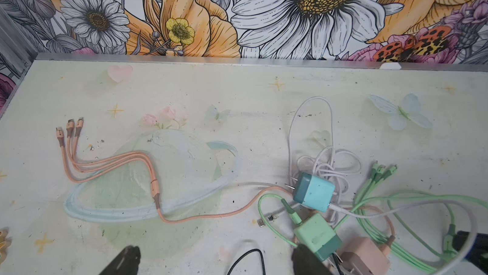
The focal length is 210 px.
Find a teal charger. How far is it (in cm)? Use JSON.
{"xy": [313, 190], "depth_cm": 28.4}
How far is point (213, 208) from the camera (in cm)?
31.2
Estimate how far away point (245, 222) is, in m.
0.30
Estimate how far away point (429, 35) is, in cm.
45.1
